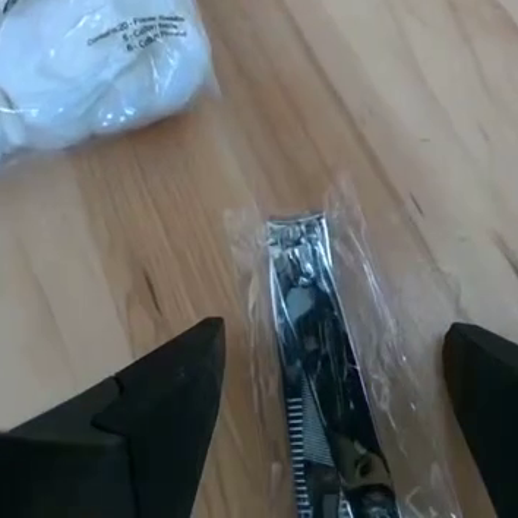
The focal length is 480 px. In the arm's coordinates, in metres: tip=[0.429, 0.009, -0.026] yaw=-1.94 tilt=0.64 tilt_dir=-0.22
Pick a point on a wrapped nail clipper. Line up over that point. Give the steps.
Wrapped nail clipper: pixel (312, 343)
Spot straight below the gripper: (336, 337)
Offset right in the image: about -0.004 m
Offset up in the image: about -0.003 m
Image right, in the arm's axes = (cos(yaw), sin(yaw)) = (cos(-1.94), sin(-1.94)) = (-0.361, -0.933)
Image up, in the arm's axes = (-sin(yaw), cos(yaw)) = (0.933, -0.361)
Move = offset right * image right + offset up * image up = -0.004 * (-0.361, -0.933) + (-0.003) * (0.933, -0.361) = (-0.001, 0.005) m
New position = tip + move = (0.429, 0.009) + (-0.001, 0.005) = (0.428, 0.014) m
Distance to move = sqrt((-0.001)^2 + 0.005^2) = 0.005 m
Lined up before the move (within 0.02 m)? 0.005 < 0.02, so yes
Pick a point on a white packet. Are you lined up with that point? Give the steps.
White packet: pixel (56, 72)
Spot straight below the gripper: (336, 337)
Offset right in the image: about -0.063 m
Offset up in the image: about 0.059 m
Image right, in the arm's axes = (cos(yaw), sin(yaw)) = (cos(-1.94), sin(-1.94)) = (-0.361, -0.933)
Image up, in the arm's axes = (-sin(yaw), cos(yaw)) = (0.933, -0.361)
Move = offset right * image right + offset up * image up = -0.063 * (-0.361, -0.933) + 0.059 * (0.933, -0.361) = (0.078, 0.037) m
New position = tip + move = (0.429, 0.009) + (0.078, 0.037) = (0.507, 0.046) m
Distance to move = sqrt(0.078^2 + 0.037^2) = 0.086 m
Lined up (within 0.02 m)? 0.086 >= 0.02, so no
